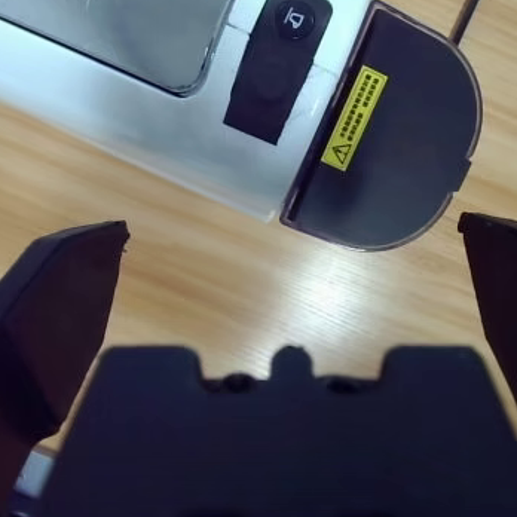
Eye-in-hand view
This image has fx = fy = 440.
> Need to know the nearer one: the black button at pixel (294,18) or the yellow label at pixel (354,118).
black button
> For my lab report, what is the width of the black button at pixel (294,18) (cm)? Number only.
1.2
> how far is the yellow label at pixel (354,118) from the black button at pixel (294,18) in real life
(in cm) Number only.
6.5
